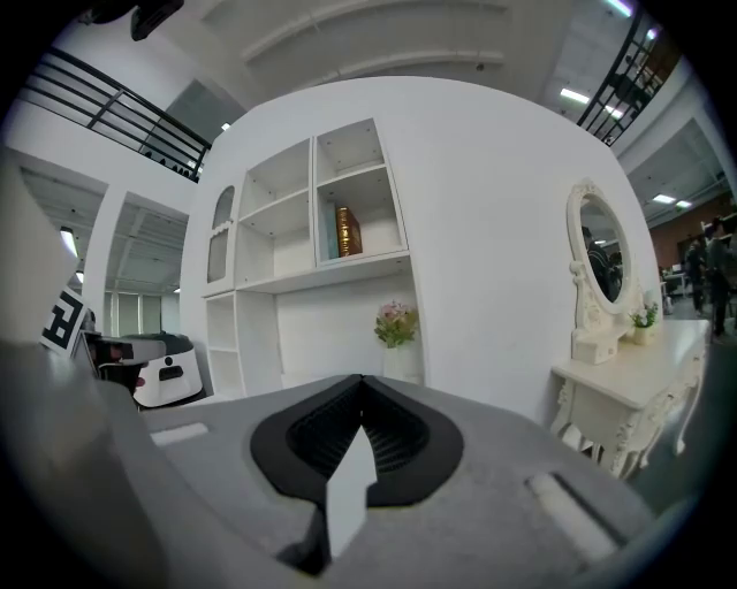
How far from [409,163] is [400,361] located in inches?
34.89

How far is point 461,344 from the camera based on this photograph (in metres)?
0.628

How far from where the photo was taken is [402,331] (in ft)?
1.879

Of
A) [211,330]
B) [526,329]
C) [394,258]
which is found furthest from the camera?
[211,330]

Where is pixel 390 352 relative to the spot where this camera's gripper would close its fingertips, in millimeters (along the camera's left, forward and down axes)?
(-91, 473, 157)

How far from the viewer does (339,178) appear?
54.3 cm

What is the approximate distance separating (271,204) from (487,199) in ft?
3.057

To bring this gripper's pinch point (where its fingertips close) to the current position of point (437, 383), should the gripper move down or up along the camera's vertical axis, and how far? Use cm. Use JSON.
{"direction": "down", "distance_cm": 32.3}

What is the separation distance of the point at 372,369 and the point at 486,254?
0.678 metres

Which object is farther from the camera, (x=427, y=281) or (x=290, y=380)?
(x=290, y=380)

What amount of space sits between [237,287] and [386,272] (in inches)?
23.96

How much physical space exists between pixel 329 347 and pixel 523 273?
2.969 ft

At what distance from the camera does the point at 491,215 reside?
62.7 cm

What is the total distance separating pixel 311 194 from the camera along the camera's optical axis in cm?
56.2

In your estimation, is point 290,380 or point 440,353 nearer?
point 440,353

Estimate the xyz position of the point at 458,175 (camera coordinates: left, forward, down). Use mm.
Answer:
(-430, 668, -545)

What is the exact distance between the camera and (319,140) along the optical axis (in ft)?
2.017

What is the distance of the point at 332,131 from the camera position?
58.0cm

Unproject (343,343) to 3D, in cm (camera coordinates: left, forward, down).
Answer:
(10.0, 74.5, 22.6)

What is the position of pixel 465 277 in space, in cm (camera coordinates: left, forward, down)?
(-39.7, 64.1, -5.7)

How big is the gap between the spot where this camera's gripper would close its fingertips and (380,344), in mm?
625

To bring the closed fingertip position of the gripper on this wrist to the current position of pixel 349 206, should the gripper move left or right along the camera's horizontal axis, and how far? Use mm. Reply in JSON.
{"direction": "left", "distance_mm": 66}

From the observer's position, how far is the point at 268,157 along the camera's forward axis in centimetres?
65.6

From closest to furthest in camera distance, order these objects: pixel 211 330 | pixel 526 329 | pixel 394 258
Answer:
1. pixel 394 258
2. pixel 526 329
3. pixel 211 330

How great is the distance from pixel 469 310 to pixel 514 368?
13.04 inches

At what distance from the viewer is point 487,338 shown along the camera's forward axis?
0.604 meters

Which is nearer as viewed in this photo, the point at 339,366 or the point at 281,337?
the point at 339,366
